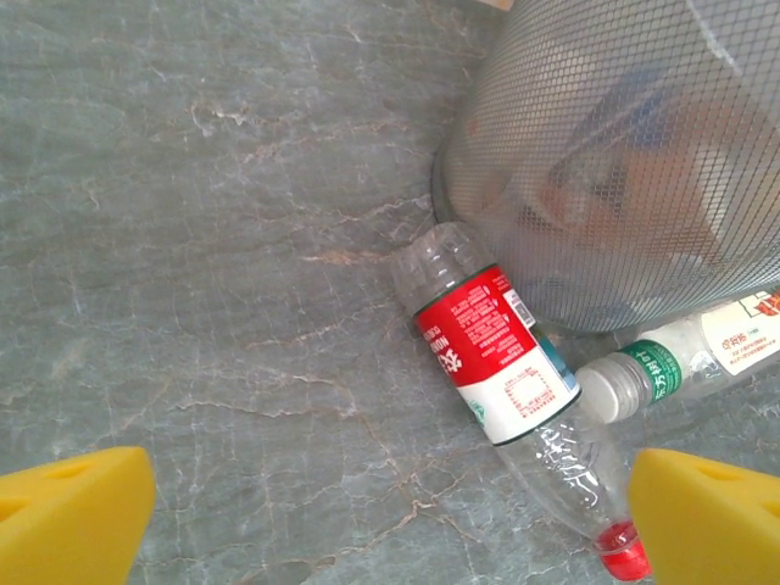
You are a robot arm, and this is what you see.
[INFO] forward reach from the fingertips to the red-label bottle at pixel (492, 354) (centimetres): 15.8
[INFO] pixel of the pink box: Can't see any pink box.
